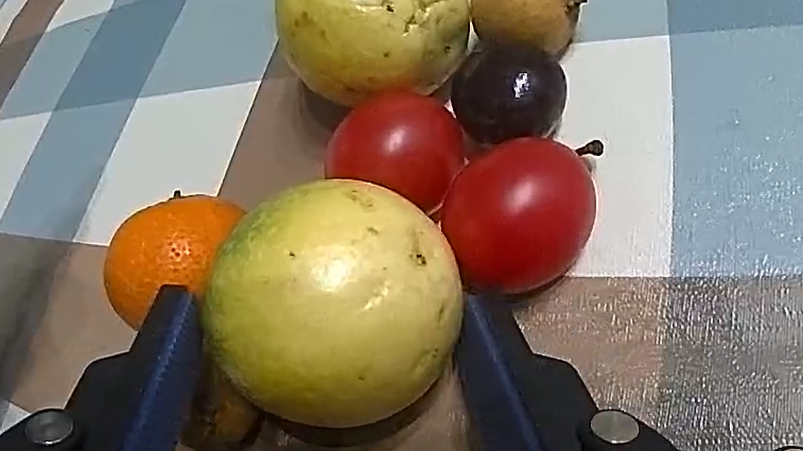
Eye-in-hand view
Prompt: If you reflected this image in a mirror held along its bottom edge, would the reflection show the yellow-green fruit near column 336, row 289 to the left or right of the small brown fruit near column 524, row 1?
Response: left

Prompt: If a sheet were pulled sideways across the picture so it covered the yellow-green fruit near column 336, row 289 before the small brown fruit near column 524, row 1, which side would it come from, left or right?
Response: left

